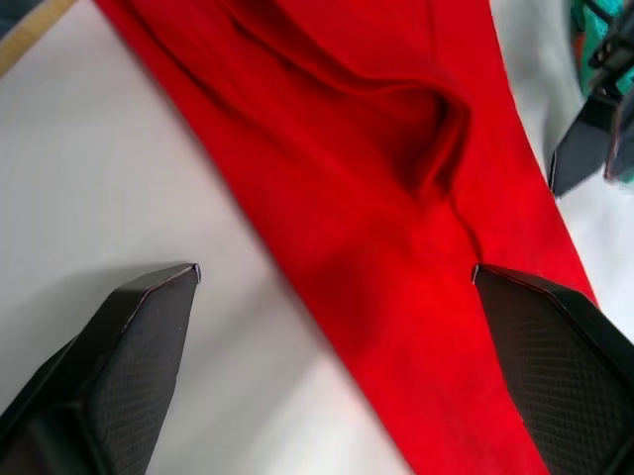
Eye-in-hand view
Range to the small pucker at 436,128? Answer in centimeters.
15.0

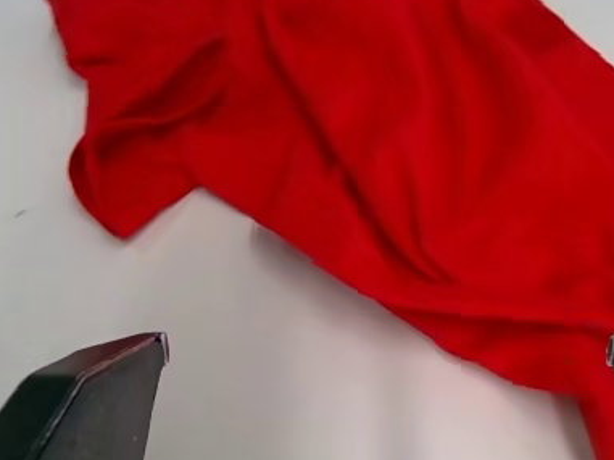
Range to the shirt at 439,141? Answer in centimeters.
27.2

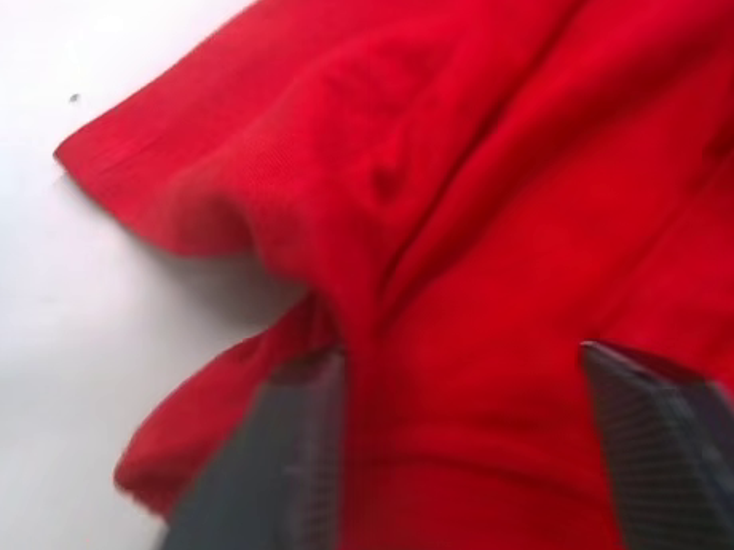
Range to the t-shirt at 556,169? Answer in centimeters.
12.4

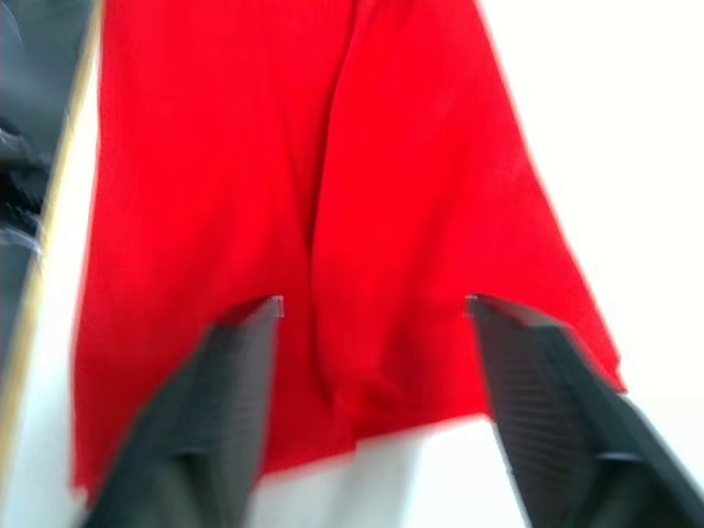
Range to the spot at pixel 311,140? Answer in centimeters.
16.3

